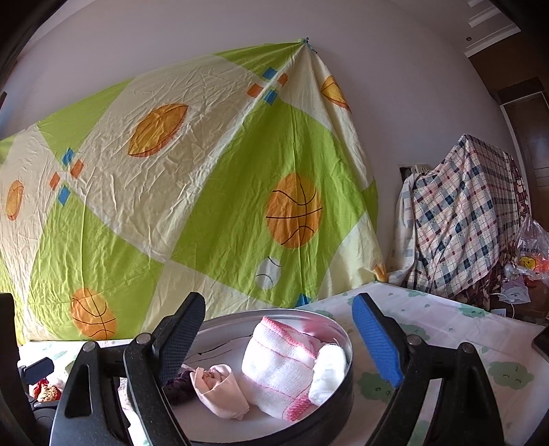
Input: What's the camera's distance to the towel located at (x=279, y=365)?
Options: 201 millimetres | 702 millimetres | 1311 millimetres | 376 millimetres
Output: 201 millimetres
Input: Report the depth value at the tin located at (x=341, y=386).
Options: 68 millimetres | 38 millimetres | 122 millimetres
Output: 122 millimetres
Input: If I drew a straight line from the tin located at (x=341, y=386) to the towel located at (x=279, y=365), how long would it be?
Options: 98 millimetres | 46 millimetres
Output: 98 millimetres
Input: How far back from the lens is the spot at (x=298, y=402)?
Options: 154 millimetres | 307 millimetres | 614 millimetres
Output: 154 millimetres
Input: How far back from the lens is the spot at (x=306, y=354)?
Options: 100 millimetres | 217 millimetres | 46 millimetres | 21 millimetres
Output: 217 millimetres
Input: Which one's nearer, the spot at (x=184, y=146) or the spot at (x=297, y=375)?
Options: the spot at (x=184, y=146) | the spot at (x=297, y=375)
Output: the spot at (x=297, y=375)
